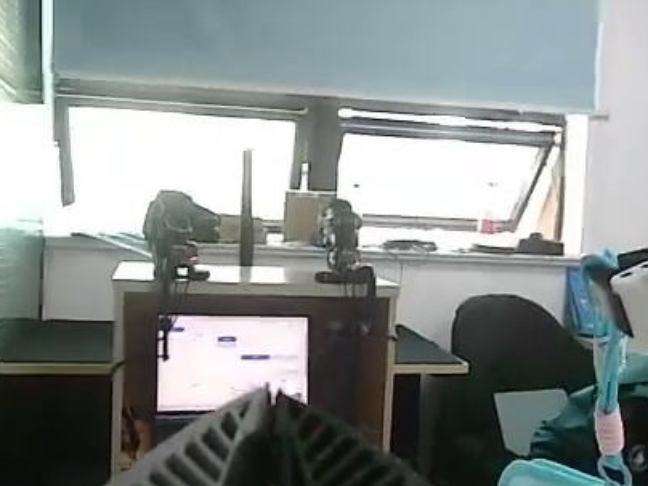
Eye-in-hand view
### Next: the spot at x=64, y=302 or the spot at x=504, y=265, which is closer to the camera?
Should be the spot at x=64, y=302.

### What's the depth to the spot at x=140, y=199?
Estimated at 250 cm.

### Work out whether the spot at x=202, y=401 or the spot at x=494, y=222 is the more distant one.
The spot at x=494, y=222 is further.

### What's the depth of the spot at x=530, y=36 in this frame?
270 cm or so.

### Tell me how far into the scene the spot at x=56, y=21 sits, measured from the camera.
Close to 232 cm.

### How distant is the spot at x=202, y=401 from the spot at x=64, y=302?
My estimate is 90 cm.

